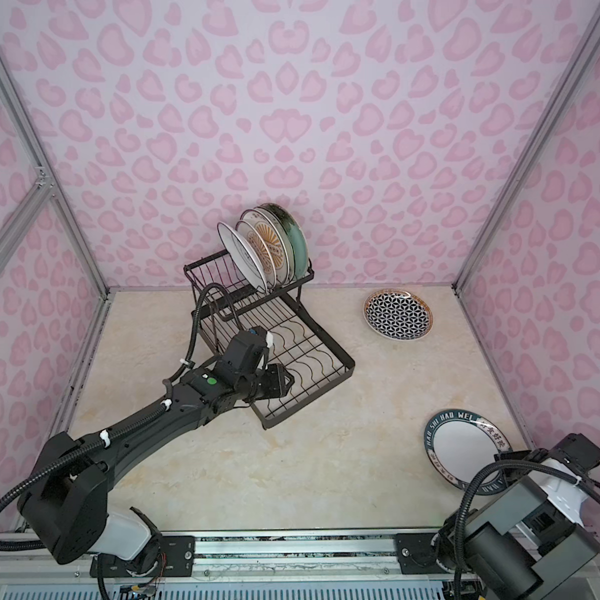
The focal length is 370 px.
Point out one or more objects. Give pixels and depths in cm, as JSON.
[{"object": "teal plate with flower", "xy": [297, 237], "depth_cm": 85.9}, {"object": "cream plate red berries", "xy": [272, 210], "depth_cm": 86.1}, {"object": "large orange sunburst plate", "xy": [264, 230], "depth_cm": 84.4}, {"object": "small orange sunburst plate", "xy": [249, 234], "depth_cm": 83.2}, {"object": "navy geometric pattern plate", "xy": [402, 316], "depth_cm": 114.6}]
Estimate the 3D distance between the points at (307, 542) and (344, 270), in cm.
78.6
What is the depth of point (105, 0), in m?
0.714
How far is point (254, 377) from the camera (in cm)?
69.8
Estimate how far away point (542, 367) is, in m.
0.926
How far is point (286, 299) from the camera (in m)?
1.138
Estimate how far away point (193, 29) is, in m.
0.753
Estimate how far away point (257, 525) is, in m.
0.787
